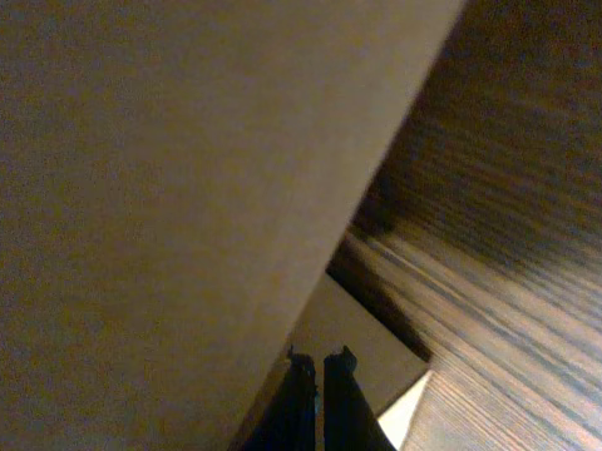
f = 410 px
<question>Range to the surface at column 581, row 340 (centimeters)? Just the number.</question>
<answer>7.4</answer>
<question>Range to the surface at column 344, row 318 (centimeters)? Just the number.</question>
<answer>13.7</answer>
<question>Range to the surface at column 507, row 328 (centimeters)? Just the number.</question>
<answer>8.8</answer>
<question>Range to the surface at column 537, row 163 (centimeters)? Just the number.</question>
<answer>6.5</answer>
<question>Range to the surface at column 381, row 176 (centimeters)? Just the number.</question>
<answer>9.8</answer>
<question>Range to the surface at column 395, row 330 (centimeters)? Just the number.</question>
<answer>12.7</answer>
